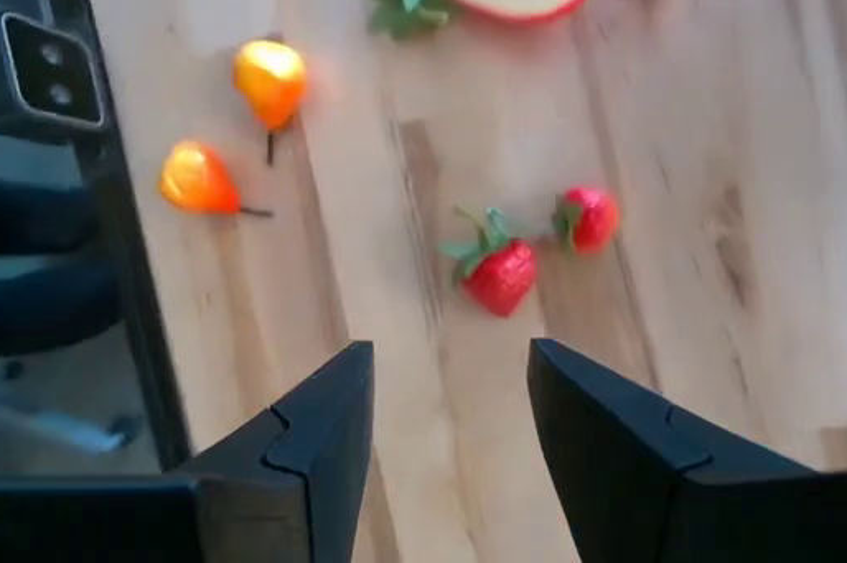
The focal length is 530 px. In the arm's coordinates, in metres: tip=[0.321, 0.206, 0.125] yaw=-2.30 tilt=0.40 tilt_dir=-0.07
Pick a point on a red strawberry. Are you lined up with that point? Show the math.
Red strawberry: pixel (587, 218)
Spot straight below the gripper: (504, 301)
Gap right in the image ~ 0.032 m
Gap up in the image ~ 0.032 m
Image right, in the arm's axes = (cos(yaw), sin(yaw)) = (cos(-2.30), sin(-2.30)) = (-0.666, -0.746)
Image up, in the arm's axes = (-sin(yaw), cos(yaw)) = (0.746, -0.666)
Move = gap right * image right + gap up * image up = 0.032 * (-0.666, -0.746) + 0.032 * (0.746, -0.666) = (0.003, -0.045) m
New position = tip + move = (0.321, 0.206) + (0.003, -0.045) = (0.324, 0.161) m
Distance to move = sqrt(0.003**2 + (-0.045)**2) = 0.045 m
Lined up (within 0.02 m)? 0.045 >= 0.02, so no
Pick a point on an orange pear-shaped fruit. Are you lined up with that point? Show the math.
Orange pear-shaped fruit: pixel (198, 186)
Spot straight below the gripper: (504, 301)
Gap right in the image ~ -0.131 m
Gap up in the image ~ 0.047 m
Image right, in the arm's axes = (cos(yaw), sin(yaw)) = (cos(-2.30), sin(-2.30)) = (-0.666, -0.746)
Image up, in the arm's axes = (-sin(yaw), cos(yaw)) = (0.746, -0.666)
Move = gap right * image right + gap up * image up = -0.131 * (-0.666, -0.746) + 0.047 * (0.746, -0.666) = (0.122, 0.066) m
New position = tip + move = (0.321, 0.206) + (0.122, 0.066) = (0.443, 0.272) m
Distance to move = sqrt(0.122**2 + 0.066**2) = 0.139 m
Lined up (within 0.02 m)? 0.139 >= 0.02, so no
